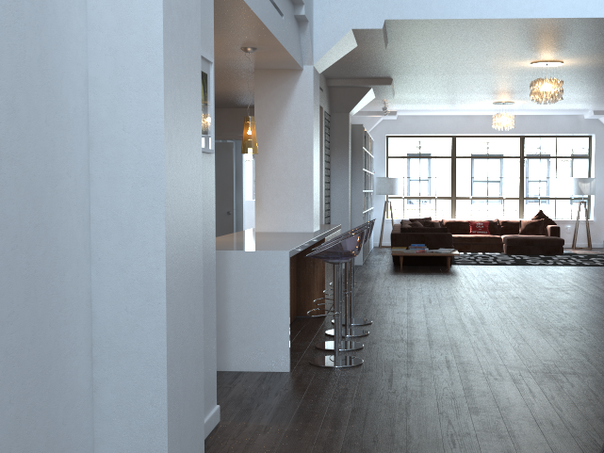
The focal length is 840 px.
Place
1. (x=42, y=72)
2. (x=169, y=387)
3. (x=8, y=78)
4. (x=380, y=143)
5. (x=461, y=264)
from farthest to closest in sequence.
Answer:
1. (x=380, y=143)
2. (x=461, y=264)
3. (x=169, y=387)
4. (x=42, y=72)
5. (x=8, y=78)

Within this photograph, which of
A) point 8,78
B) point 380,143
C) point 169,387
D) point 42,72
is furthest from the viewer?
point 380,143

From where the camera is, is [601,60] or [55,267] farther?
[601,60]

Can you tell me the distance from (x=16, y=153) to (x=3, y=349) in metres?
0.63

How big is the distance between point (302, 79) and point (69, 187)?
18.1ft

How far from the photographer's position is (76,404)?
3.24m

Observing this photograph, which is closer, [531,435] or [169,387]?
[169,387]

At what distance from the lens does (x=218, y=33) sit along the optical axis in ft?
21.5

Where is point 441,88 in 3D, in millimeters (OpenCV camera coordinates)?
(2344, -2311, 13937)

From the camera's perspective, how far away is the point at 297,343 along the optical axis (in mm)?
7041

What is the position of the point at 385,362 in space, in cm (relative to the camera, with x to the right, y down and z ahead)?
(63, 102, 623)

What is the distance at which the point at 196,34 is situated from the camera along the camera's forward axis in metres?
3.82

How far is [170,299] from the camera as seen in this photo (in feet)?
11.2

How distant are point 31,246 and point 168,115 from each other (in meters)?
0.81

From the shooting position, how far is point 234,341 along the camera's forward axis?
19.6ft

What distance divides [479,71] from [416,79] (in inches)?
49.4

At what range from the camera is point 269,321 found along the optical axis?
5.93m

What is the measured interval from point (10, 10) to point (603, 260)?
1396 cm

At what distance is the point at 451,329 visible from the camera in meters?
7.67

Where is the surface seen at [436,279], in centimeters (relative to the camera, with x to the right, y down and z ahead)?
(195, 77, 1201)

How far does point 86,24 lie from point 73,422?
153 cm

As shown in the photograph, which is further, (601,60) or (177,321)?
(601,60)

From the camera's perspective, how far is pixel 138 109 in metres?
3.34
